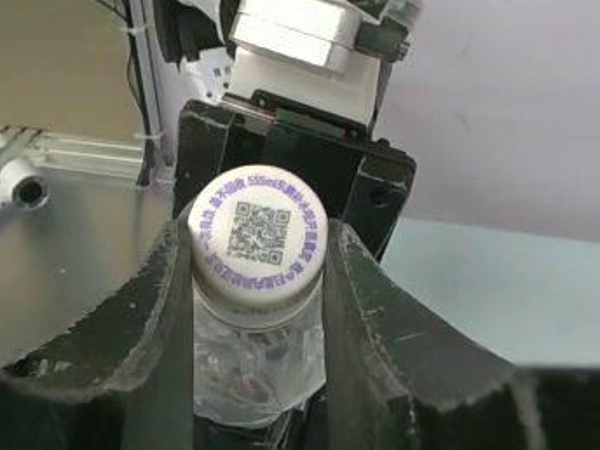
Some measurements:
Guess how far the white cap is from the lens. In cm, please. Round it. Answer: about 14 cm
